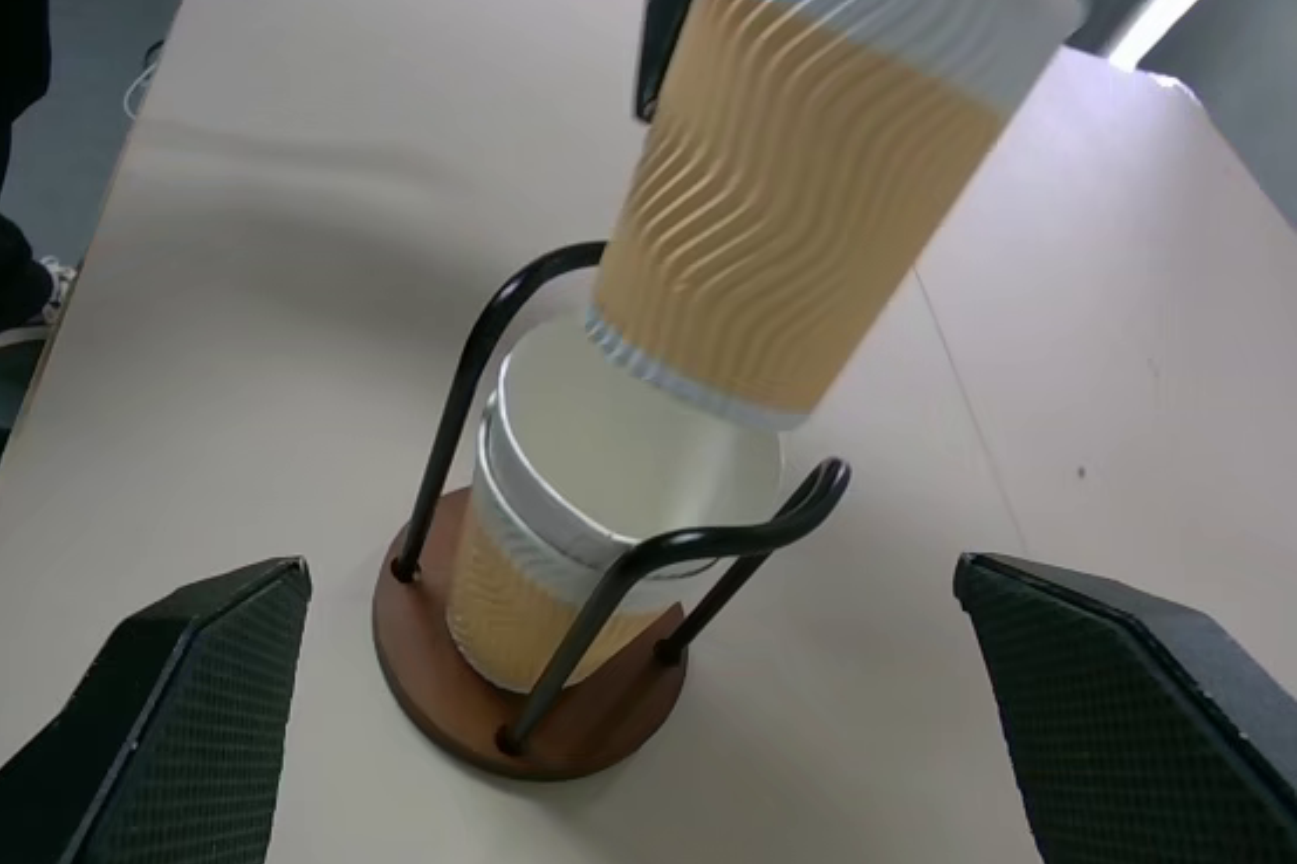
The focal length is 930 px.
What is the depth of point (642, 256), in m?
0.173
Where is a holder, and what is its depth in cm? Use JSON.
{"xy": [556, 734], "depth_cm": 28.1}
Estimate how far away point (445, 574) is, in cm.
30.2
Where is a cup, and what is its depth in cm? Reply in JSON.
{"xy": [853, 66], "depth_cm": 13.9}
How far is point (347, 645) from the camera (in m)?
0.287
